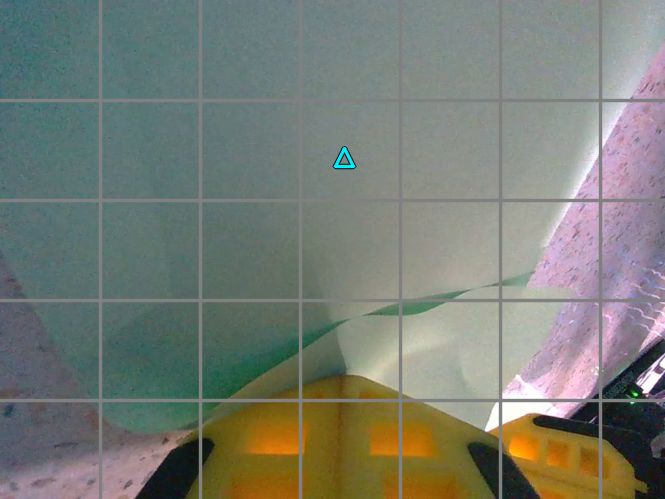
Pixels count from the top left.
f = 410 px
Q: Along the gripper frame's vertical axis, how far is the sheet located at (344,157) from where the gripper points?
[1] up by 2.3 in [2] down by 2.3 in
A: 1
